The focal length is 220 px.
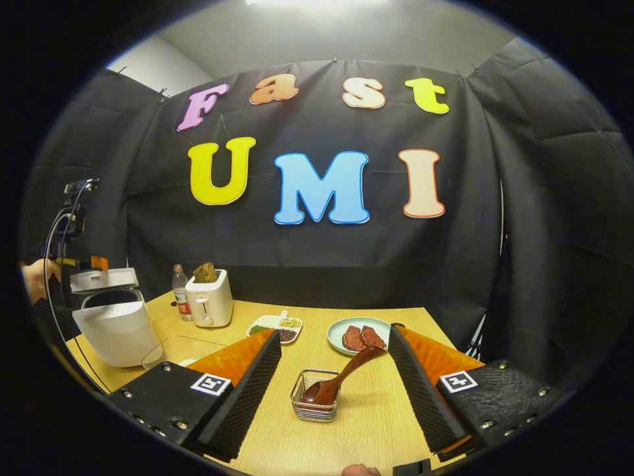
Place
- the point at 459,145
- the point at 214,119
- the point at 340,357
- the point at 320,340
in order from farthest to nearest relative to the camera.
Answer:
the point at 214,119
the point at 459,145
the point at 320,340
the point at 340,357

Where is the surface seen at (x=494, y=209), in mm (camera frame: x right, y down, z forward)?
(691, -133, 609)

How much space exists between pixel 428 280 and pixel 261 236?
64.8 centimetres

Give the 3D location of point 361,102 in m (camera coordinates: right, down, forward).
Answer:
(0.168, -0.629, 0.690)

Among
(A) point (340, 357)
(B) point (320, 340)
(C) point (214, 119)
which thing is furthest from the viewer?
(C) point (214, 119)

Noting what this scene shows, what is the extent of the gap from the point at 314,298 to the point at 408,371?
696 millimetres

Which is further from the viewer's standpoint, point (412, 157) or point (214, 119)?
point (214, 119)

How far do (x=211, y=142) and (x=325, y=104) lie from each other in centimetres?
52.6

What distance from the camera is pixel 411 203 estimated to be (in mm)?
686

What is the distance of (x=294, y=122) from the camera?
731 mm

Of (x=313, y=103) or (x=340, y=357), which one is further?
(x=313, y=103)

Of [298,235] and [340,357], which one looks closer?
[340,357]

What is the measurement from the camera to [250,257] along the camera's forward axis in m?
0.787

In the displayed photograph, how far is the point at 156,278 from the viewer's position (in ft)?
2.813

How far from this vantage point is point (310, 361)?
434 millimetres

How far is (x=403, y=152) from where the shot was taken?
0.678 metres

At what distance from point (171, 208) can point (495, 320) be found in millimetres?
1479

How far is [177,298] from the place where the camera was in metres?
0.571

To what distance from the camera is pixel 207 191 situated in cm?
78.8

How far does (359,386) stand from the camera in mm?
329

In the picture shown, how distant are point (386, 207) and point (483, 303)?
2.007 ft

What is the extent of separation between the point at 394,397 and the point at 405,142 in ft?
2.880

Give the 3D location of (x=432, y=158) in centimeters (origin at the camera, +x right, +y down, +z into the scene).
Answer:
(42.4, -34.2, 65.9)
